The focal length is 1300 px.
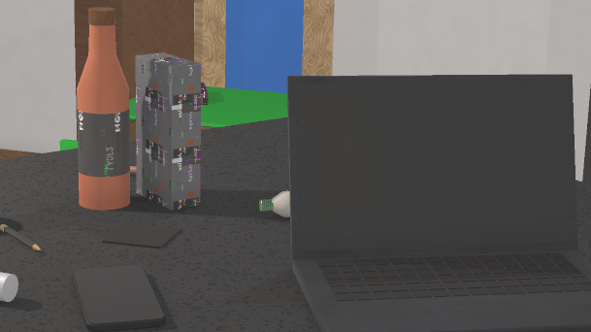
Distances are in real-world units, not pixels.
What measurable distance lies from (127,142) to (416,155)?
36.4cm

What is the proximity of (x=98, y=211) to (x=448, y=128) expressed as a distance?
1.411 feet

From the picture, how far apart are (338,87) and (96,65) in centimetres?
30.8

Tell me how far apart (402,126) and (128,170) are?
0.359 metres

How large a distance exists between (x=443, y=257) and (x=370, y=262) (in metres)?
0.080

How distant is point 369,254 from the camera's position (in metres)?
1.350

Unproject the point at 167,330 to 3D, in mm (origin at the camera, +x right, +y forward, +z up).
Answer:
(-116, 1180, -149)

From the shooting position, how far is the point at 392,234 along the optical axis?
4.443 feet

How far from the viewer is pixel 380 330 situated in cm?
115.9

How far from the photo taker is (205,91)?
8.311 ft

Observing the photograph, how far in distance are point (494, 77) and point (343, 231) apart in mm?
232

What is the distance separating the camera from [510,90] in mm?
1380

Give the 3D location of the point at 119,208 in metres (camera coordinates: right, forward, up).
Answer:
(-0.206, 1.534, -0.050)

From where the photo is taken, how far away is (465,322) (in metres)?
1.181

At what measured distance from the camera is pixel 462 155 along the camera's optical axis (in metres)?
1.369

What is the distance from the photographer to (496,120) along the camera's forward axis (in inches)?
54.20

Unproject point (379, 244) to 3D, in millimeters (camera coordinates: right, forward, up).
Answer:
(88, 1352, -81)

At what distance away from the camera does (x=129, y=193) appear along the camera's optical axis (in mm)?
1549
